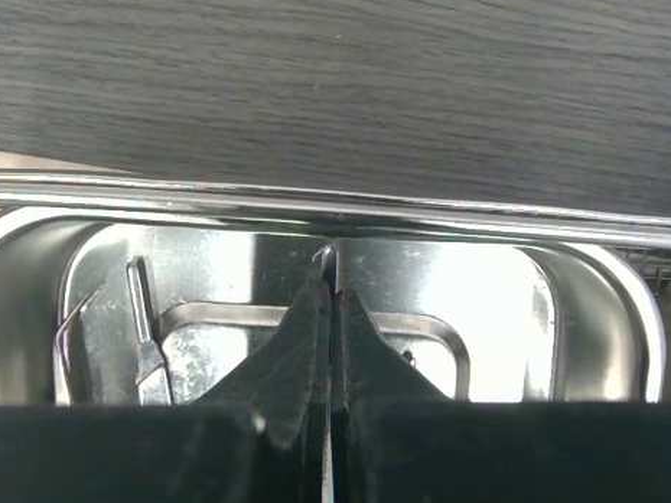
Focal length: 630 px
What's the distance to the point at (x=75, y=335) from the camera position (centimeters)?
The depth is 17.1 centimeters.

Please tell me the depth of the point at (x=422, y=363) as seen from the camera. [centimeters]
Maybe 18.1 centimeters.

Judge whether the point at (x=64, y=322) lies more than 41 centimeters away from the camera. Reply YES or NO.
NO

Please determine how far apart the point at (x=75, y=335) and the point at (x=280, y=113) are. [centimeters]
About 8.4 centimeters.

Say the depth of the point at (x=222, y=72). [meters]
Depth: 0.181 meters.

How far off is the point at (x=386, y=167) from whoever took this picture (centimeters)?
Depth: 18.4 centimeters.

